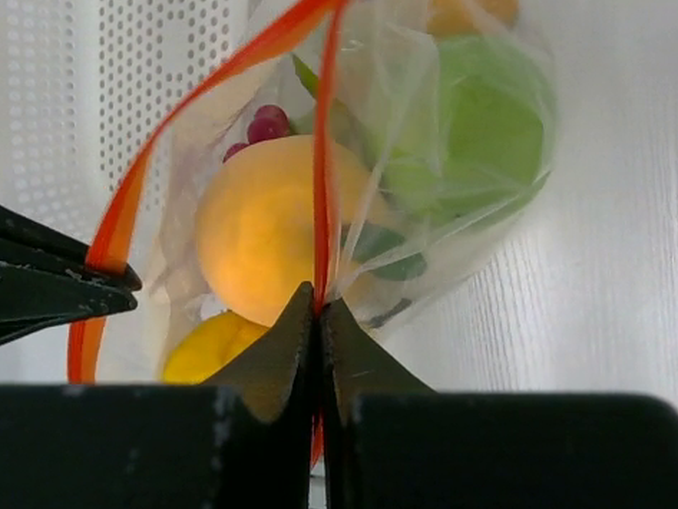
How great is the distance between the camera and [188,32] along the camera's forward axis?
42.0 centimetres

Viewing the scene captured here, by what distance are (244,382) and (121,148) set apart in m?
0.434

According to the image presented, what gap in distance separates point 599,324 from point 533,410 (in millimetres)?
342

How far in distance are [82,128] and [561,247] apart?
39.7cm

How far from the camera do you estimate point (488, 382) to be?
0.376 m

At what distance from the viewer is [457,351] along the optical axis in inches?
14.97

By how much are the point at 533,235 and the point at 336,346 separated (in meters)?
0.279

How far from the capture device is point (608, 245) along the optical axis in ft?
1.093

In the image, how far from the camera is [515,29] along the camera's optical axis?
0.329 m

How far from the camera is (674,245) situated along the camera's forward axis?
32.0 centimetres

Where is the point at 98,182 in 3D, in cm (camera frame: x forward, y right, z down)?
(48.1, -21.1, -6.3)

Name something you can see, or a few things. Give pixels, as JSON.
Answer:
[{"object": "yellow fruit", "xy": [205, 343]}]

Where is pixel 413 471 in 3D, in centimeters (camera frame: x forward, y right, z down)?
(3.2, 0.4, 1.2)

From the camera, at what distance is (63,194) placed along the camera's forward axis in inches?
18.68

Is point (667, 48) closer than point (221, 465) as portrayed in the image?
No

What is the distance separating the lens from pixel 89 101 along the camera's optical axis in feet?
1.544

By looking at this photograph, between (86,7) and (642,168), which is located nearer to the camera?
(642,168)

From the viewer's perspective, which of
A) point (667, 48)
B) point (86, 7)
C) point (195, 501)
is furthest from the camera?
point (86, 7)
